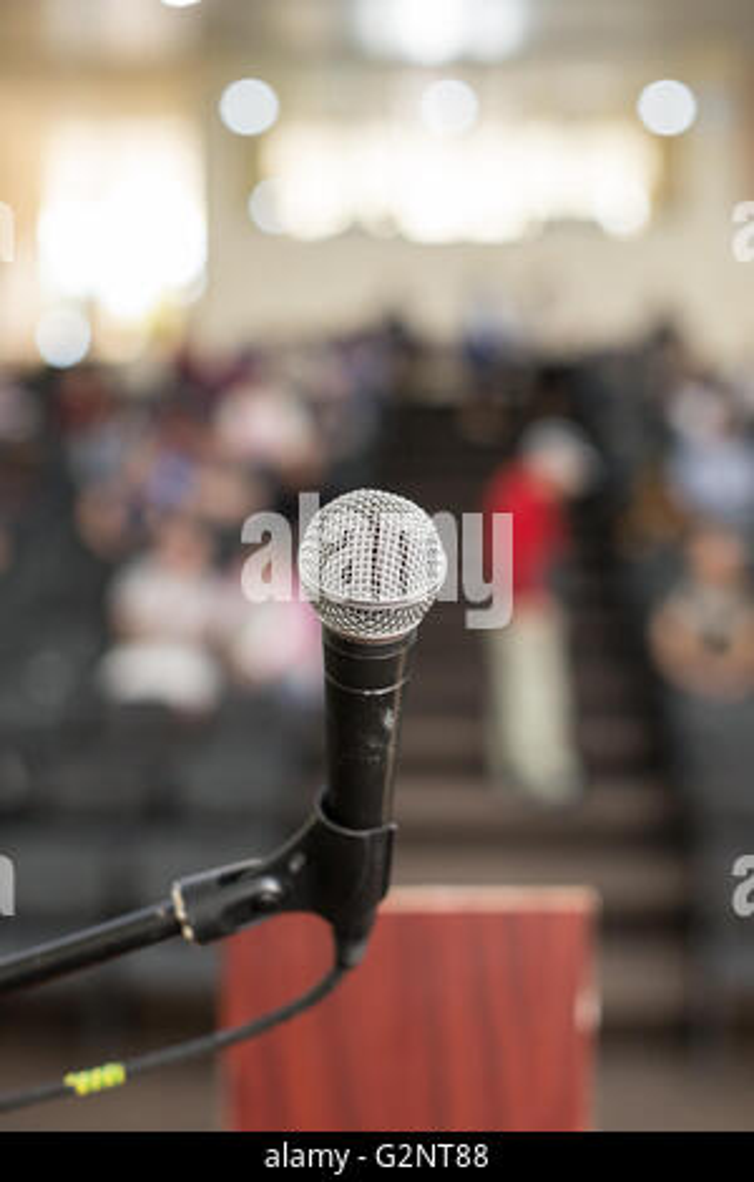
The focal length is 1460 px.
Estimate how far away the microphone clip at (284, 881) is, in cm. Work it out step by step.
Edge pixels: (171, 889), (388, 889)
Real size across the view ≈ 10.2 cm
Apparent size = 388 - 171 = 217 px
Depth = focal length × real size / apparent size = 1460 × 10.2 / 217 = 68.6 cm
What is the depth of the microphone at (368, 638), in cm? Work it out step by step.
Edge pixels: (406, 498), (329, 818)
Real size across the view ≈ 14.3 cm
Apparent size = √((406 - 329)² + (818 - 498)²) = 329 px
Depth = focal length × real size / apparent size = 1460 × 14.3 / 329 = 63.5 cm
